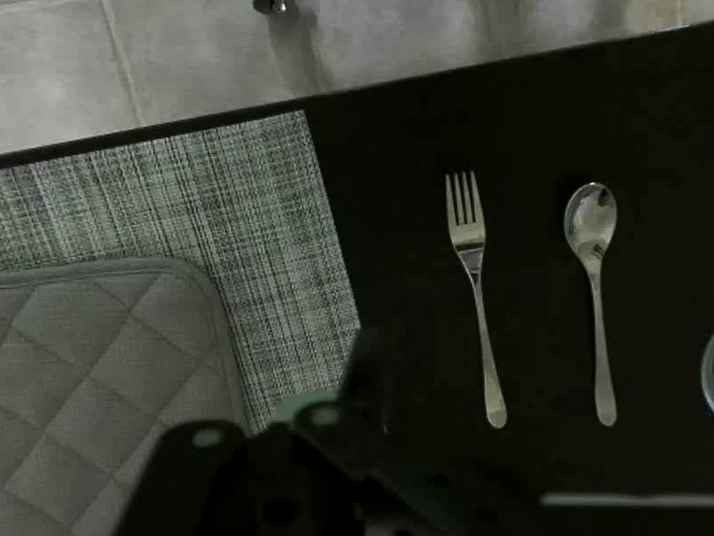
The picture puts point (648, 46) at a depth of 14.6 in.
The picture puts point (378, 226) at a depth of 16.4 in.
The picture puts point (99, 203) at a depth of 16.6 in.
The picture puts point (517, 428) at a depth of 17.6 in.
